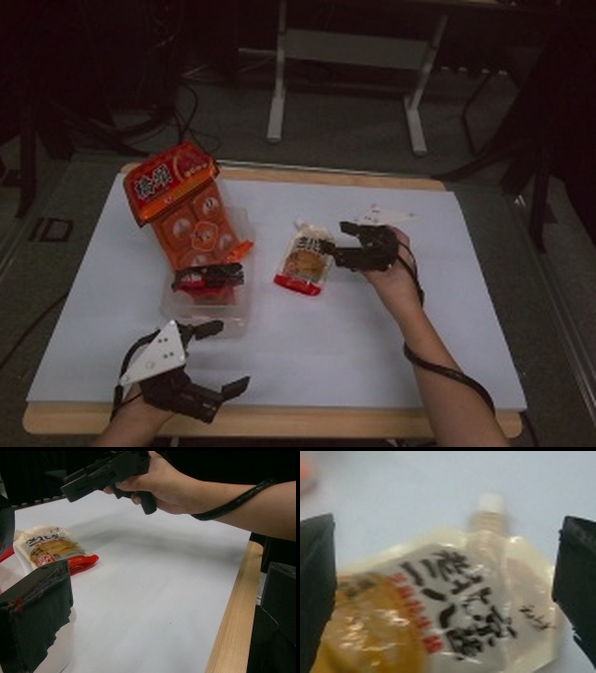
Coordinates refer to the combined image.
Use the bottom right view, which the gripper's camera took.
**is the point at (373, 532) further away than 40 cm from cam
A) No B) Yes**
A

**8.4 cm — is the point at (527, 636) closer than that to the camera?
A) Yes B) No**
B

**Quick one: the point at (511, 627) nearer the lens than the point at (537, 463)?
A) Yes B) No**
A

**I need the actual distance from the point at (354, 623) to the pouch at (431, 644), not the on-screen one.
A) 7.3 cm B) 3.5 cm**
B

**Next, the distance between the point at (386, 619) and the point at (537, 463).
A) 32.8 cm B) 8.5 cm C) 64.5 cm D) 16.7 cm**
D

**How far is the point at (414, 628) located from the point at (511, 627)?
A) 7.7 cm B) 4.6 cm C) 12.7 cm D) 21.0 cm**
B

